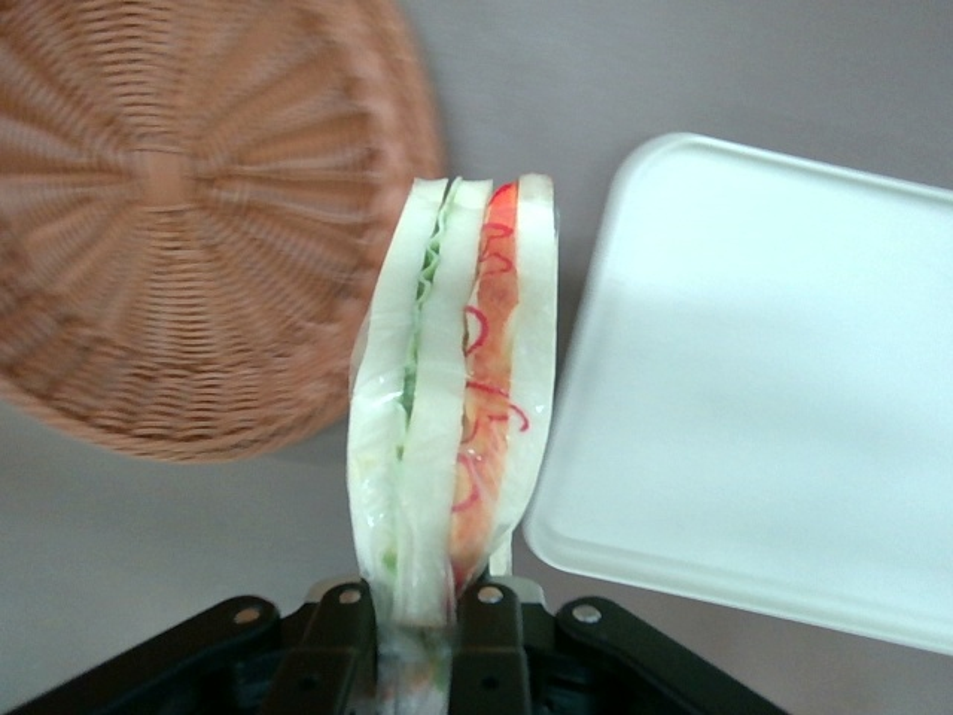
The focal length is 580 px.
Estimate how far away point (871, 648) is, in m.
0.386
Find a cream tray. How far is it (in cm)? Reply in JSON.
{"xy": [775, 388], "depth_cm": 33.1}
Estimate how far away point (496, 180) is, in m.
0.304
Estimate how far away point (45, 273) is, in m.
0.327
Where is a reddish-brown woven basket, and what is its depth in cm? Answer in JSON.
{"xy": [180, 224], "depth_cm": 30.9}
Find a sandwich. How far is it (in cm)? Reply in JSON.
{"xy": [454, 388], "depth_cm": 13.2}
